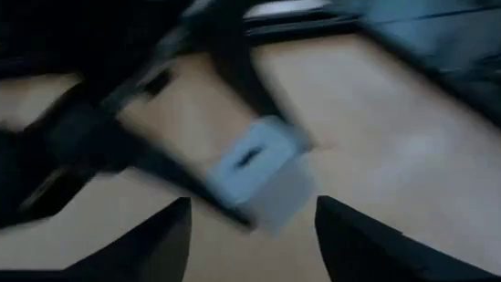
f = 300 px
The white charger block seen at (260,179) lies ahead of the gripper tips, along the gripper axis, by 1.5 centimeters.
